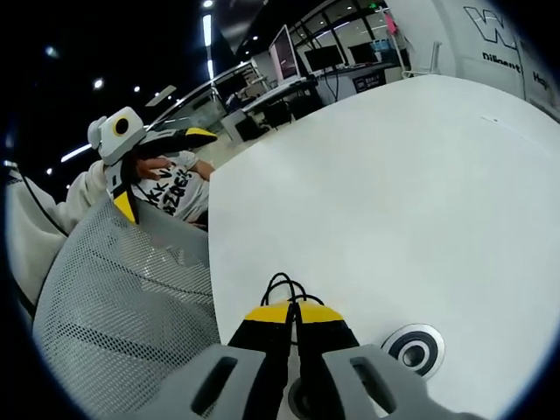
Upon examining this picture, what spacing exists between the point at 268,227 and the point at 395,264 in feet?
0.49

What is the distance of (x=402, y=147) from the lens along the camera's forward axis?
0.22 meters

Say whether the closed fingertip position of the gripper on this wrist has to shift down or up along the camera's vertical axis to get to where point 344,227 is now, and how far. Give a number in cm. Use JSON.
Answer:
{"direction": "up", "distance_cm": 5.0}

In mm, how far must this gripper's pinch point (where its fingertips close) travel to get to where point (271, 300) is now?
36

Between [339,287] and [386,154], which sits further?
[386,154]

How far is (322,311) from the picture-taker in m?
0.09

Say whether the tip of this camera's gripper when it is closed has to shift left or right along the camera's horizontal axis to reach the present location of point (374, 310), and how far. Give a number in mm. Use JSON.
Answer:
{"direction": "right", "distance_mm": 58}

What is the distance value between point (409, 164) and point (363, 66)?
2187 millimetres

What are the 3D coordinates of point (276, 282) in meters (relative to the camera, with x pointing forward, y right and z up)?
(0.165, -0.010, -0.062)

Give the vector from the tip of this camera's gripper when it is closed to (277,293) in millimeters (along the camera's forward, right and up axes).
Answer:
(30, -13, -8)

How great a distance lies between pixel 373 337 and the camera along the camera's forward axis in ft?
0.32

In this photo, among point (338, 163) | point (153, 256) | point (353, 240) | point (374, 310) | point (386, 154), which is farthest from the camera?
point (338, 163)

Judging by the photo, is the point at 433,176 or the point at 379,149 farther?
the point at 379,149

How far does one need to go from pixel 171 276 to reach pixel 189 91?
595.1 cm

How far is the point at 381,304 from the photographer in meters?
0.11

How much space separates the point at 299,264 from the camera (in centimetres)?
16.8

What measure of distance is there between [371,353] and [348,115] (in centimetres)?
46.5

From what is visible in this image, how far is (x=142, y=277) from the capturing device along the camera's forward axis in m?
0.15

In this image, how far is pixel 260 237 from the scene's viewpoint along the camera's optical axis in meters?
0.22

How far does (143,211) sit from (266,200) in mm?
187

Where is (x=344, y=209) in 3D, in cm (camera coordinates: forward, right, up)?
(19.1, 6.0, 0.6)

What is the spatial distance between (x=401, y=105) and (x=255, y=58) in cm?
564.2

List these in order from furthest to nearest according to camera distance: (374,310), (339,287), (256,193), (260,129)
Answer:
(260,129)
(256,193)
(339,287)
(374,310)

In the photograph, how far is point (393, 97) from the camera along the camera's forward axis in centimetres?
39.2

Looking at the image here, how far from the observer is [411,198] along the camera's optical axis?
0.522 feet

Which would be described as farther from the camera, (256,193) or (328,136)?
(328,136)

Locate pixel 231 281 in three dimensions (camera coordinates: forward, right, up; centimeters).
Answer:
(18.8, -6.2, -7.2)
